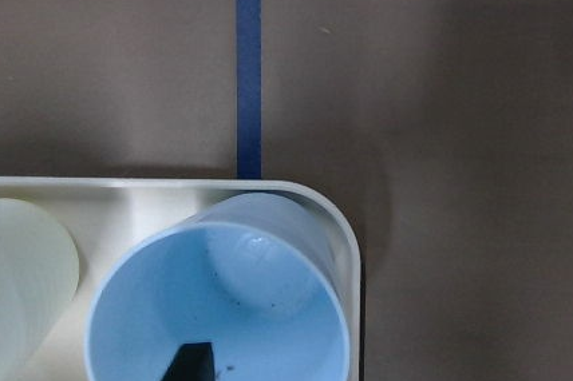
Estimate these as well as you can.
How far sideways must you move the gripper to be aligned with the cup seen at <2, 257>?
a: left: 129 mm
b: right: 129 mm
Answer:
a
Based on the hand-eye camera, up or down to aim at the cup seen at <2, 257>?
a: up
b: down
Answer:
a
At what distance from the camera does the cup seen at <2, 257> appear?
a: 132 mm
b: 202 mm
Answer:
b
